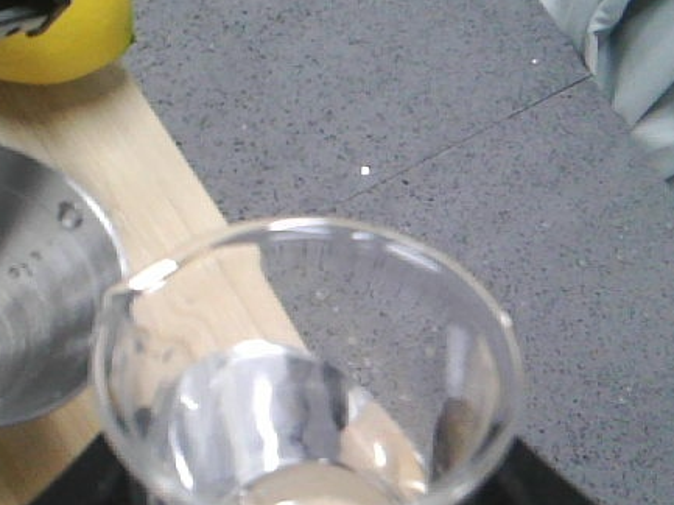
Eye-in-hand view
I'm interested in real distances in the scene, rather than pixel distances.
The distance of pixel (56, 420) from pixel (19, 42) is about 12 centimeters.
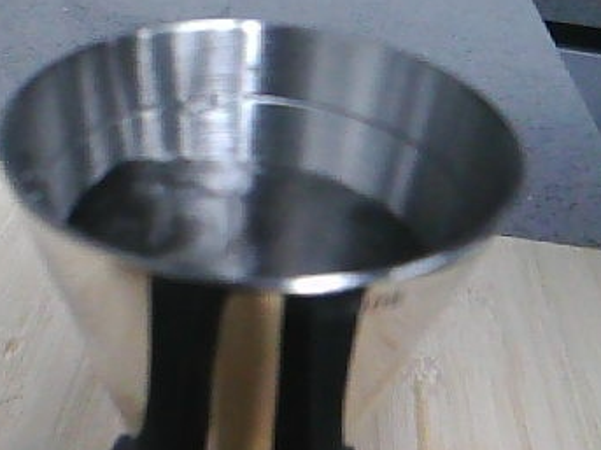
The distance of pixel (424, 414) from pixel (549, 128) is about 27 centimeters.
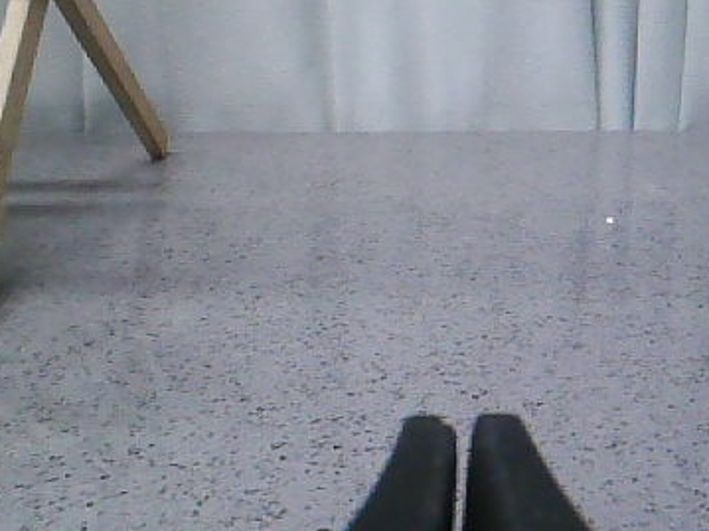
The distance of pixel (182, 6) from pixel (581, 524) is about 64 centimeters.
